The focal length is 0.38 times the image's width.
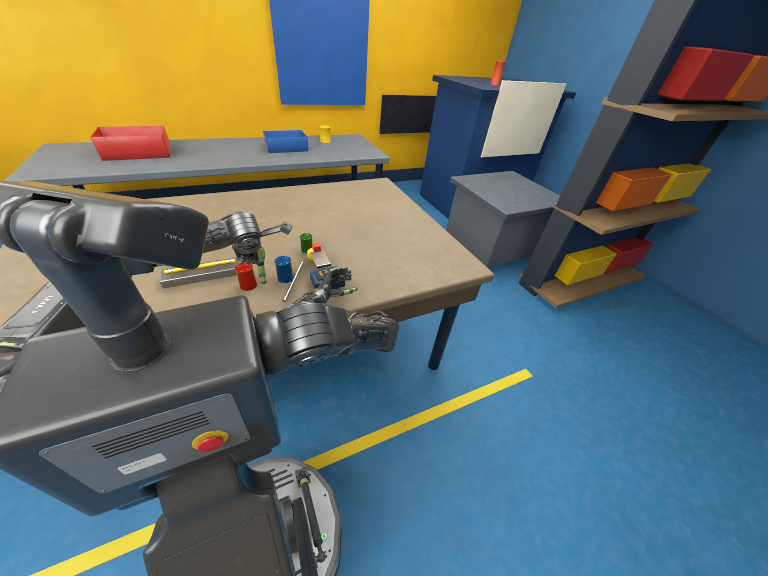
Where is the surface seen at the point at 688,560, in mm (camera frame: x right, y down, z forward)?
(1276, 1142, 1292)

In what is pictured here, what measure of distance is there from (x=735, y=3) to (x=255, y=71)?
3286 millimetres

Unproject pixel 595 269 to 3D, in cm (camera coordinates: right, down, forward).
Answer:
(173.1, -15.1, 252.3)

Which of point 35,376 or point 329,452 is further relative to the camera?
point 329,452

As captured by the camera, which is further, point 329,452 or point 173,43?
point 173,43

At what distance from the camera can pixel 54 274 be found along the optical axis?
29.5 centimetres

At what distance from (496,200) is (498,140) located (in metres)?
0.867

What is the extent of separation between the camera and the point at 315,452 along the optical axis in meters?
1.486

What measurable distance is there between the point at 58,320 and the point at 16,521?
4.681 ft

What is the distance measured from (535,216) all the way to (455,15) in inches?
96.46

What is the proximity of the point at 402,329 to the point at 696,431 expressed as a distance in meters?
1.766

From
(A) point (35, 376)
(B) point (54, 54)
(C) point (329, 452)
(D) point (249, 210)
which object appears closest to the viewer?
(A) point (35, 376)

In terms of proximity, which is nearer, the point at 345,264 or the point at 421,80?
the point at 345,264

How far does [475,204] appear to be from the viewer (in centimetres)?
264.7

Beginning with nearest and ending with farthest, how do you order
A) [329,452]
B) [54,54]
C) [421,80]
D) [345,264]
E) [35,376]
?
[35,376] → [345,264] → [329,452] → [54,54] → [421,80]

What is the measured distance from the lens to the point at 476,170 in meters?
3.133

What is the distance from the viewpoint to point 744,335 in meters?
2.392

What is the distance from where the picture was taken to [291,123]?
3.244 metres

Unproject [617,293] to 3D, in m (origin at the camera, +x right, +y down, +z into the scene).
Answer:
(2.023, 0.048, 2.670)

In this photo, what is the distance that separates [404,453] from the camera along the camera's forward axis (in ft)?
4.981

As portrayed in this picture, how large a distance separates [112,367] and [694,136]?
327.6 cm

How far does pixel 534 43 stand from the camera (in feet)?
11.200

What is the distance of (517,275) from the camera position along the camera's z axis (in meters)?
2.745
